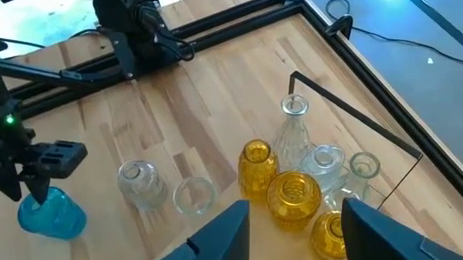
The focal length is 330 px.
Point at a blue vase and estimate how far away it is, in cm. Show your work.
Position in the image: (54, 220)
Endpoints: (47, 235), (58, 188)
Size in pixels = √((58 − 47)² + (235 − 188)²) = 48 px
True size ≈ 7.0 cm
Distance = focal length × true size ÷ size in pixels = 330 × 7.0 ÷ 48 = 48.1 cm
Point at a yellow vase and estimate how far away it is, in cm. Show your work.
Position in the image: (294, 195)
Endpoints: (275, 220), (310, 177)
Size in pixels = √((310 − 275)² + (220 − 177)²) = 55 px
True size ≈ 7.3 cm
Distance = focal length × true size ÷ size in pixels = 330 × 7.3 ÷ 55 = 43.8 cm
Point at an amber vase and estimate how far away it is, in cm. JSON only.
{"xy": [327, 240], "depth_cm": 39.0}
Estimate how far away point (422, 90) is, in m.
1.744
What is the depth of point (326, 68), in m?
0.692
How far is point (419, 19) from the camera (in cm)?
201.9
